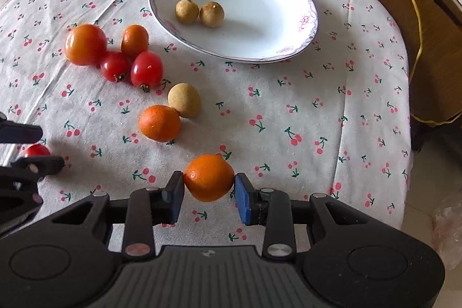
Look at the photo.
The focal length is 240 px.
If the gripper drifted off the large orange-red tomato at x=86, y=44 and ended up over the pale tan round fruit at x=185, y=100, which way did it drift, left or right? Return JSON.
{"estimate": "right"}

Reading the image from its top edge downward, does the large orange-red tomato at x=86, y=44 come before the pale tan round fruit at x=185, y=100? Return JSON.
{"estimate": "yes"}

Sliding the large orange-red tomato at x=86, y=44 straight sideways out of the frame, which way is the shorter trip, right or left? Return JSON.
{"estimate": "left"}

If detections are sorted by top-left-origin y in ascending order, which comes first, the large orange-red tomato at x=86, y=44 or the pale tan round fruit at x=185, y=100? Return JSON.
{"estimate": "the large orange-red tomato"}

